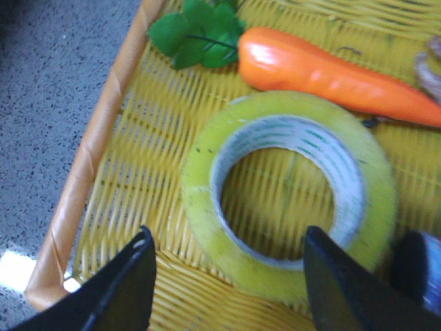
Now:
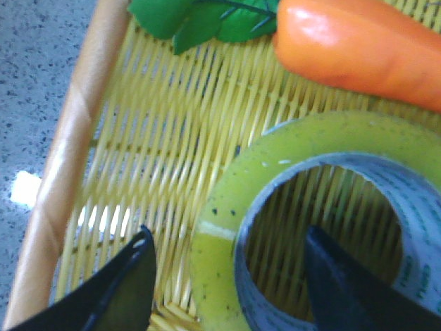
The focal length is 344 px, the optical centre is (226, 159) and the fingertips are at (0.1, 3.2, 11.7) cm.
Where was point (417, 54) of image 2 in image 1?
[326, 66]
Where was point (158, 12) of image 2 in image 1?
[164, 38]
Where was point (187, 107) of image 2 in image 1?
[181, 107]
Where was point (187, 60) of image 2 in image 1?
[181, 77]
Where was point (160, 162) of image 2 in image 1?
[161, 140]
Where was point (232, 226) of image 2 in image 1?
[209, 159]
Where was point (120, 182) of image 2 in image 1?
[135, 144]
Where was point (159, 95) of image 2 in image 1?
[163, 94]
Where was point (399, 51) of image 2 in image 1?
[314, 64]
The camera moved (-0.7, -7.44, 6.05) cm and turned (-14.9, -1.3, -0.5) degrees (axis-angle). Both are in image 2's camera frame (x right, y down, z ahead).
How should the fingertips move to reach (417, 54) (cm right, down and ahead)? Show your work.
Same point in image 1: (326, 66)
Lens distortion: small
Without the rotation = (326, 66) rotated by (14.9, 1.3, 0.5) degrees = (348, -40)
Disparity in y = -40 − 54 = -94 px
Pixels from centre = -40 − 159 = -199 px
Depth = (focal length × move down − pixels from centre × move ahead) / disparity = (344 × (-7.44) − (-199) × 6.05) / (-94) = (-2559.36 − (-1203.95)) / (-94) = -1355.41 / (-94) = 14.4 cm
Right of the camera = (x − centre x) × depth / focal length = (417 − 226) × 14.4 / 344 = 8.0 cm
Down from the camera = (y − centre y) × depth / focal length = (54 − 159) × 14.4 / 344 = -4.4 cm
From the fingertips = (right, down, depth) − fingertips = (8.0, -4.4, 14.4) − (0.1, 3.2, 11.7) = (7.9, -7.6, 2.7) cm
Would the fingertips close on that exact spot? no
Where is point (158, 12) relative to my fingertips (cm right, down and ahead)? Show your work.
Same point in image 1: (164, 38)
Lens distortion: small
Without the rotation = (164, 38) rotated by (14.9, 1.3, 0.5) degrees = (166, -75)
Disparity in y = -75 − 12 = -87 px
Pixels from centre = -75 − 159 = -234 px
Depth = (focal length × move down − pixels from centre × move ahead) / disparity = (344 × (-7.44) − (-234) × 6.05) / (-87) = (-2559.36 − (-1415.7)) / (-87) = -1143.66 / (-87) = 13.1 cm
Right of the camera = (x − centre x) × depth / focal length = (158 − 226) × 13.1 / 344 = -2.6 cm
Down from the camera = (y − centre y) × depth / focal length = (12 − 159) × 13.1 / 344 = -5.6 cm
From the fingertips = (right, down, depth) − fingertips = (-2.6, -5.6, 13.1) − (0.1, 3.2, 11.7) = (-2.7, -8.8, 1.4) cm
Would the fingertips close on that exact spot? no
